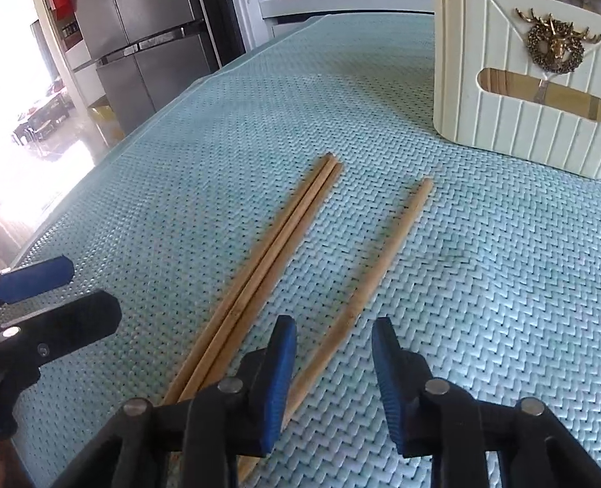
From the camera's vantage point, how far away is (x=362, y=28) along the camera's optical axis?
49.0cm

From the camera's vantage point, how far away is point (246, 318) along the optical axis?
0.512 ft

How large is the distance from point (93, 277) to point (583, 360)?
12.17 inches

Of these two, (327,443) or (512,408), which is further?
(327,443)

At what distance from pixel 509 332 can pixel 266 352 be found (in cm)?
10.9

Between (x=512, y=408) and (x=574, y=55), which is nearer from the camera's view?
(x=512, y=408)

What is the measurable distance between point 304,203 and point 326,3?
690 mm

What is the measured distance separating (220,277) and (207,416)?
0.12 metres

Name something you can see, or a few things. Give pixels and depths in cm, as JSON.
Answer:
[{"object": "green woven mat", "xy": [546, 296], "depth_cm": 12.6}, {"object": "brass deer ornament", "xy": [554, 40], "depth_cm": 11.4}, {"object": "single chopstick", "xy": [379, 275], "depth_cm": 15.8}, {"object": "cream utensil holder", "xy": [541, 87], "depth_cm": 14.4}]

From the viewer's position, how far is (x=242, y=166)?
25.1 centimetres

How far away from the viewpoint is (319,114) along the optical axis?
28.3cm

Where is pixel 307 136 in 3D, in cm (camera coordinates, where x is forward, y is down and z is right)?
(25.9, -9.0, 0.4)

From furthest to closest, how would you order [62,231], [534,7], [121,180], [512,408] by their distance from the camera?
[121,180] → [62,231] → [534,7] → [512,408]

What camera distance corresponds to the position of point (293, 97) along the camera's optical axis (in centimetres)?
32.3

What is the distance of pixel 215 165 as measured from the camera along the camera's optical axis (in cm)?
26.0

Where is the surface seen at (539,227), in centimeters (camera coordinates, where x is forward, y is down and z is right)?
(15.3, -1.0, 14.2)

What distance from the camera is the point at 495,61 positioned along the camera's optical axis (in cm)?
15.0

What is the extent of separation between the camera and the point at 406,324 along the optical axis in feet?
0.45
